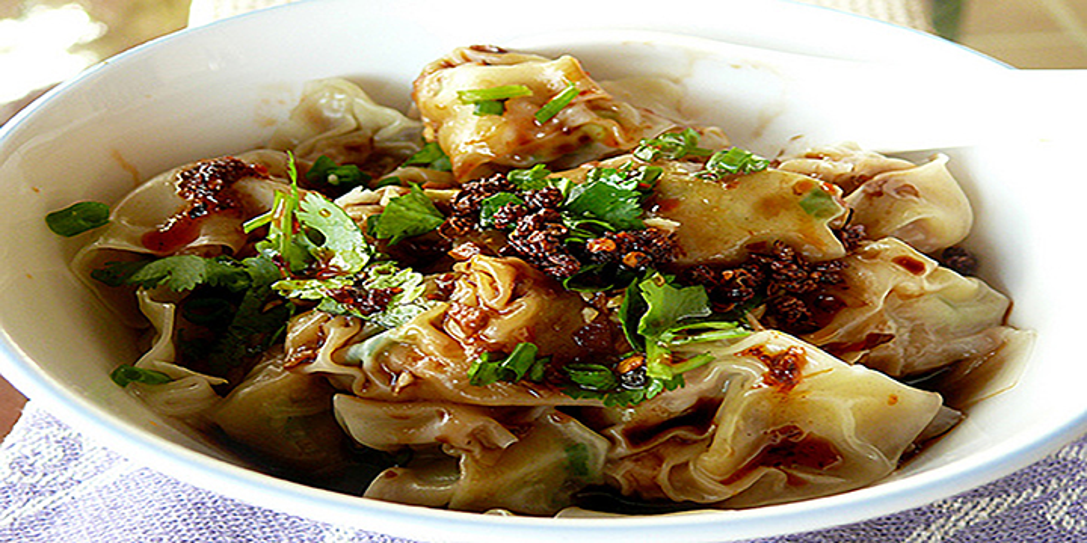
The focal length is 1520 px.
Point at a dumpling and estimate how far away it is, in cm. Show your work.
Location: (767, 427)
Endpoints: (610, 454), (939, 403)
Apparent size = √((939 - 610)² + (454 - 403)²) = 333 px
Physical size ≈ 5.0 cm
Distance = focal length · physical size / apparent size = 1520 · 5.0 / 333 = 22.8 cm
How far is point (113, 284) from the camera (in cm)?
25.0
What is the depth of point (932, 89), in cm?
27.0
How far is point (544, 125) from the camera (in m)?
0.272
